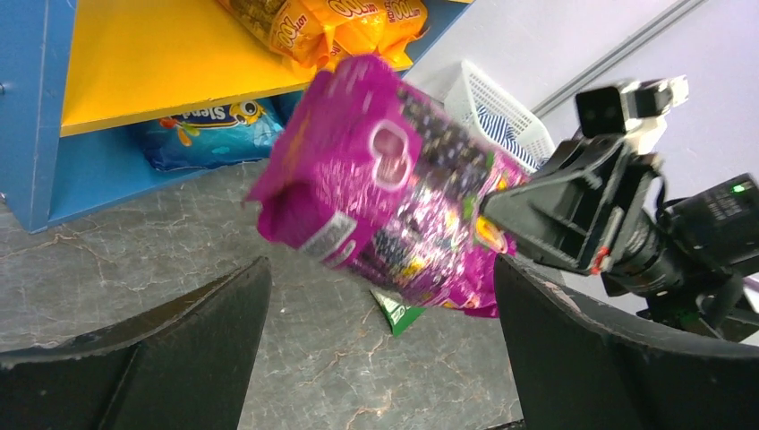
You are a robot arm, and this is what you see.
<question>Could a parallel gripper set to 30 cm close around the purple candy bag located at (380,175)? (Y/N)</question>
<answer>Y</answer>
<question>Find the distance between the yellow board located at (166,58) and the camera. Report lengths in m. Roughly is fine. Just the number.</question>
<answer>0.31</answer>
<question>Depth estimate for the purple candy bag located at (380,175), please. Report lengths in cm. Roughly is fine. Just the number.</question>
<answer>20</answer>
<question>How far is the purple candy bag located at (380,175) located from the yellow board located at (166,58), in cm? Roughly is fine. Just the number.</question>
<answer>23</answer>
